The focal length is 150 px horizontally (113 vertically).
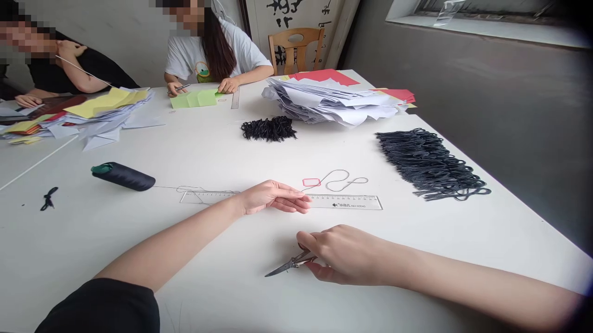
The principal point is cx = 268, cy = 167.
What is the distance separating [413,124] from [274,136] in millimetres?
413

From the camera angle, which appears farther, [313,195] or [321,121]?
[321,121]

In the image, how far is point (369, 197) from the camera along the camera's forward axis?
0.296m

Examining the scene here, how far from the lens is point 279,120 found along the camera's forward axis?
0.451 metres

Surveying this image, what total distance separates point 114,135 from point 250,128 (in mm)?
547

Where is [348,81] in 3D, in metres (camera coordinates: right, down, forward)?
(0.368, -0.526, 0.675)

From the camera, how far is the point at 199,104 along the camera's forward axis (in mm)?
669

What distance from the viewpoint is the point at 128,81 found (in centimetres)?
102.0

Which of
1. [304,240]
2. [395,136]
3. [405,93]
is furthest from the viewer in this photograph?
[405,93]

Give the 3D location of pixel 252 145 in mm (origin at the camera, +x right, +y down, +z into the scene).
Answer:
(-48, -86, 435)

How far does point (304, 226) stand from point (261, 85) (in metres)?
0.875

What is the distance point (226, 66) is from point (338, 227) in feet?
3.504

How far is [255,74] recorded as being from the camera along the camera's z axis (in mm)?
786

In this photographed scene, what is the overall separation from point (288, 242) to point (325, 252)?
3.51 inches

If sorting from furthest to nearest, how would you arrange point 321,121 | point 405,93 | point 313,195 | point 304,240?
point 405,93 > point 321,121 > point 313,195 > point 304,240

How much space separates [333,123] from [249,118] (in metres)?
0.304

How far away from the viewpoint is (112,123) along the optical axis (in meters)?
0.634

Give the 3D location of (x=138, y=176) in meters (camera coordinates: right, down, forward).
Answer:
(-0.306, 0.030, 0.343)

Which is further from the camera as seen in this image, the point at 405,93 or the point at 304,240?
the point at 405,93

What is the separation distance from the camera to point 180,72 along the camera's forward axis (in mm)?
875

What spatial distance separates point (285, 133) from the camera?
0.431 m

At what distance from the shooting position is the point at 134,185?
13.57 inches
